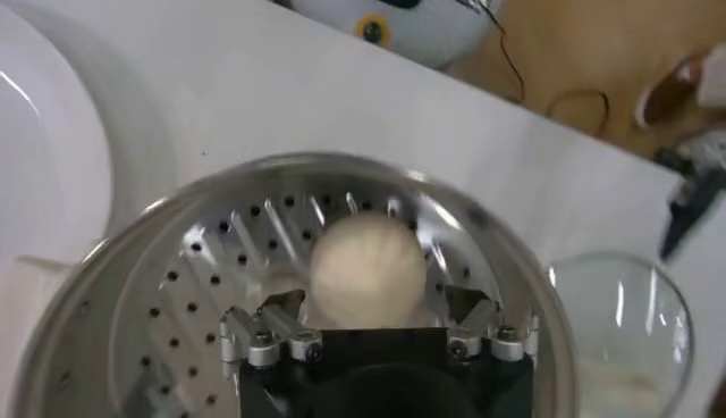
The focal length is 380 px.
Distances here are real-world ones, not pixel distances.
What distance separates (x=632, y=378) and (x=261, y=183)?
468mm

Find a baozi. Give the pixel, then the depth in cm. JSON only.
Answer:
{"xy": [365, 269], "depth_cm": 21.7}

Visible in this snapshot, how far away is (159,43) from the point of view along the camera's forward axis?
0.35 meters

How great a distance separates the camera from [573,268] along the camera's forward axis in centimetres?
45.2

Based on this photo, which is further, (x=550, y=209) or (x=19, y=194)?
(x=550, y=209)

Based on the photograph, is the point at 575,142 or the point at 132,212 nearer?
the point at 132,212

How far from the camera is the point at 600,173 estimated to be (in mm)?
433

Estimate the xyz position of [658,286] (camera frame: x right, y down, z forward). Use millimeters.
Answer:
(372, 90, 469)

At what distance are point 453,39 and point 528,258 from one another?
2.755 ft

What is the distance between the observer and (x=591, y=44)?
3.505 feet

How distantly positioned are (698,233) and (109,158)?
666 mm

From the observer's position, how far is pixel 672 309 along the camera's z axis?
478 mm

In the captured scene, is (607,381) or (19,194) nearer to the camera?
(19,194)

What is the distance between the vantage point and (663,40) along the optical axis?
1090 millimetres

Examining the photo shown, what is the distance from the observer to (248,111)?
37.3 centimetres

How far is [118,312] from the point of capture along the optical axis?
9.46 inches

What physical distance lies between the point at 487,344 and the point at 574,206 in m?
0.35

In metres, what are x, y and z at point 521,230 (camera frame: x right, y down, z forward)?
(0.181, 0.017, 0.434)
